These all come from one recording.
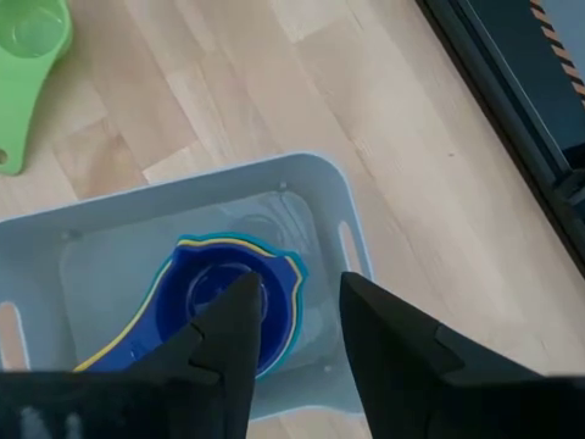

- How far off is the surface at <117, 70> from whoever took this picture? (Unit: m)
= 0.274
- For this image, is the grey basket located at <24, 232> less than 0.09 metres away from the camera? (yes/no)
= no
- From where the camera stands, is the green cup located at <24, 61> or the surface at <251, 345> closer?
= surface at <251, 345>
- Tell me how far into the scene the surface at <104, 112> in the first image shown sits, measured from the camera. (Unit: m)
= 0.271
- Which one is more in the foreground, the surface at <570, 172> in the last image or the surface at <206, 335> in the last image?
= surface at <206, 335> in the last image
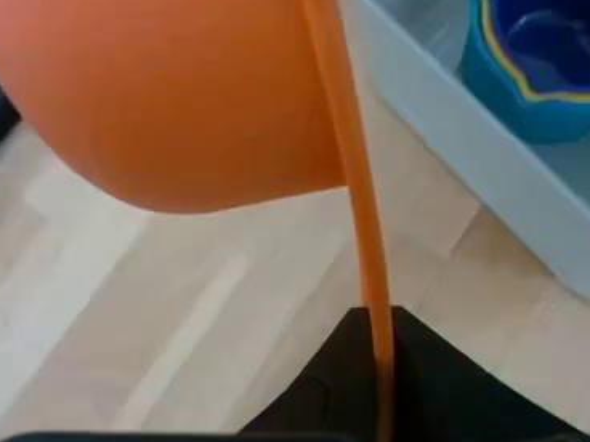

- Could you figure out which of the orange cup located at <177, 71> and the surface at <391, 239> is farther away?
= surface at <391, 239>
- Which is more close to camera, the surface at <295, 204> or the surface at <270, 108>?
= surface at <270, 108>
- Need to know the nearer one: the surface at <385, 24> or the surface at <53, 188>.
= surface at <385, 24>
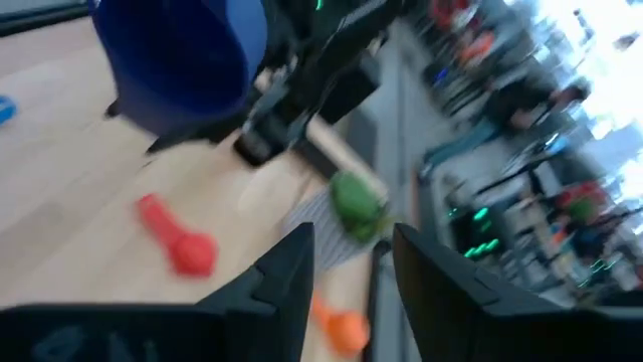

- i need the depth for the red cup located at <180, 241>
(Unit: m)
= 0.434
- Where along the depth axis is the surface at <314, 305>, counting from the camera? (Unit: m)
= 0.563
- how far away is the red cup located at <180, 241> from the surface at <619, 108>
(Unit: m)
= 4.867
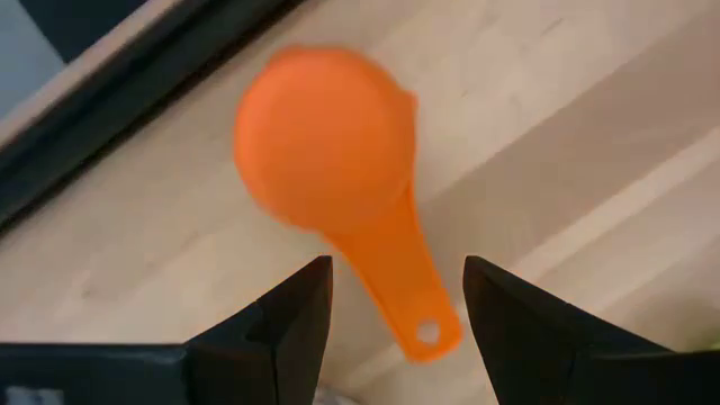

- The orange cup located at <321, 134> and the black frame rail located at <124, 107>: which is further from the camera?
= black frame rail
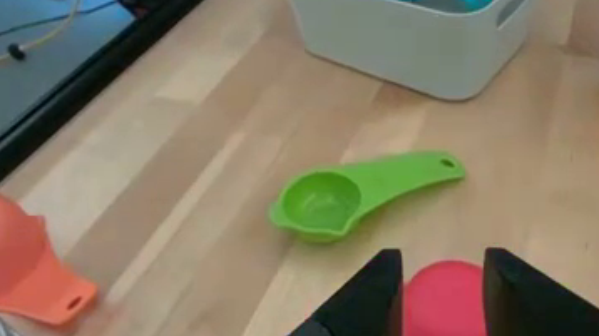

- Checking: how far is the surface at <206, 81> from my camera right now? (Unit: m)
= 0.499
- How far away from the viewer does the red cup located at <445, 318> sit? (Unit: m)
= 0.261
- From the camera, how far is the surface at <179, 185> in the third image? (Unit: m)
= 0.496
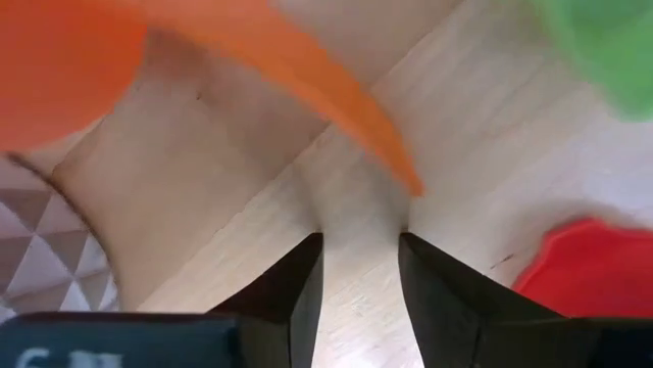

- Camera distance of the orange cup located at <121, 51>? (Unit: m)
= 0.083
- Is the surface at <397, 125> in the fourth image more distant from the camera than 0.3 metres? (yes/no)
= no
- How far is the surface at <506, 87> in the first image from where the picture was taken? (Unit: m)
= 0.287
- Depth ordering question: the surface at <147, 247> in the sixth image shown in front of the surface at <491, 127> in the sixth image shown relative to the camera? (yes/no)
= no
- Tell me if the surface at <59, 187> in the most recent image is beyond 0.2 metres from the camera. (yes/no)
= no
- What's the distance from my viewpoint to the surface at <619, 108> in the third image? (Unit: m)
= 3.648
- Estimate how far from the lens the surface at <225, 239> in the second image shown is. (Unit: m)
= 0.270
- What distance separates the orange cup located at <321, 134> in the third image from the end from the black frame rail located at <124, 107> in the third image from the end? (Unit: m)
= 0.084
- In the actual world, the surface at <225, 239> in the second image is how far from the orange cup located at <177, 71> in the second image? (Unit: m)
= 0.189
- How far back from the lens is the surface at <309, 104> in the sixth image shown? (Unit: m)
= 0.090
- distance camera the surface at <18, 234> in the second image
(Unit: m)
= 0.285
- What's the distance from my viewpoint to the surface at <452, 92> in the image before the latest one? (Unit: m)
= 0.410
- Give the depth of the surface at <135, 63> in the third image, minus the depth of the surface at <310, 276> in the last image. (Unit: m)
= 0.066
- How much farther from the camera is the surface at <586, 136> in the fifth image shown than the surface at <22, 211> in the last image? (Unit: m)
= 0.272
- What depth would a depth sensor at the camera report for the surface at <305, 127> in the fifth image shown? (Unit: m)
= 0.428
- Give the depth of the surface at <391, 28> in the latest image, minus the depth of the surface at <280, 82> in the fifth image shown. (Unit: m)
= -0.397
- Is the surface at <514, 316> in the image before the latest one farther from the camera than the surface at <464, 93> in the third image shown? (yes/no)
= no
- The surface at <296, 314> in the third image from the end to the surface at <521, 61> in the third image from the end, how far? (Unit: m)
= 0.144
